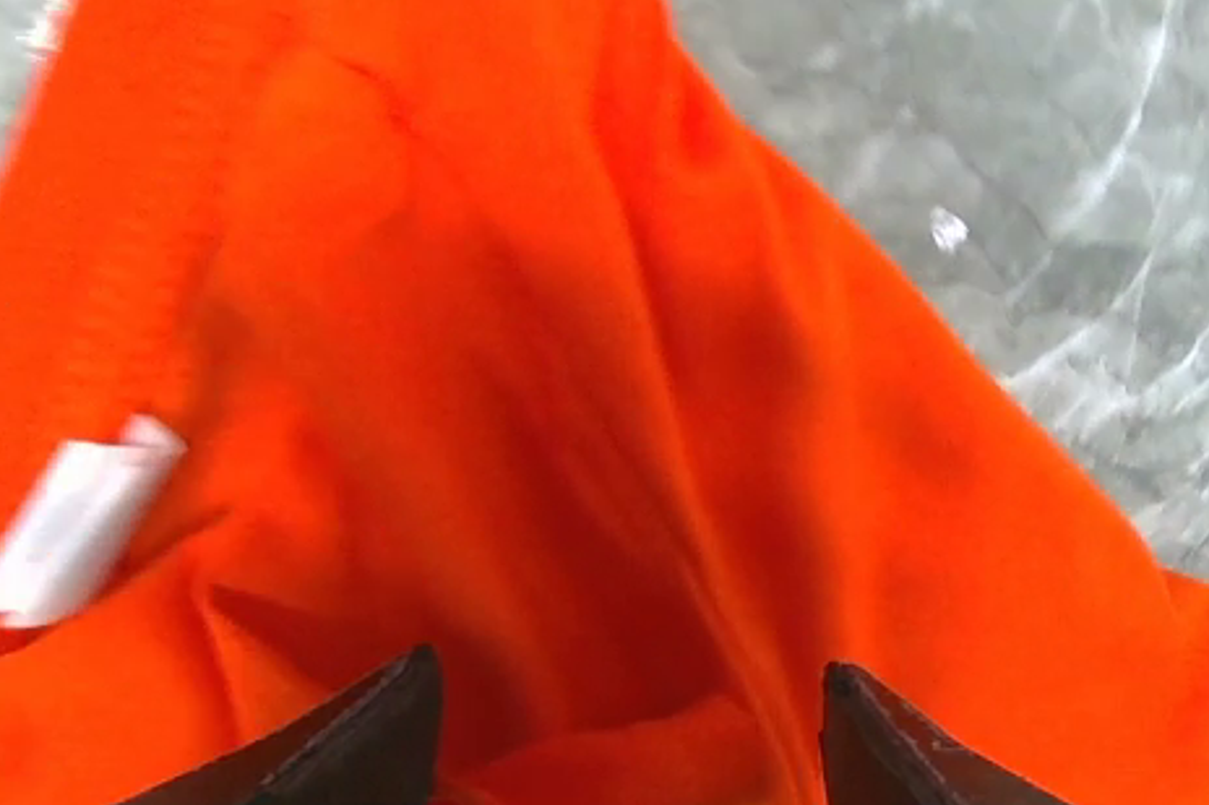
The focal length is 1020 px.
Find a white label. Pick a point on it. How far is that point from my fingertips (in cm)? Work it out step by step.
Where the fingertips would meet: pixel (627, 680), depth ≈ 14.9 cm
White label: pixel (71, 514), depth ≈ 13.4 cm
Ahead = object depth − fingertip depth = 13.4 − 14.9 = -1.5 cm
Right of the fingertips ≈ -7.3 cm
Down from the fingertips ≈ -2.4 cm
Total distance = √(ahead² + right² + down²) = √((-1.5)² + (-7.3)² + (-2.4)²) = 7.8 cm
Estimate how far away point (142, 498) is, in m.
0.142
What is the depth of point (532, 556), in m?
0.158
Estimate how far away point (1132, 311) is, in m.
0.191
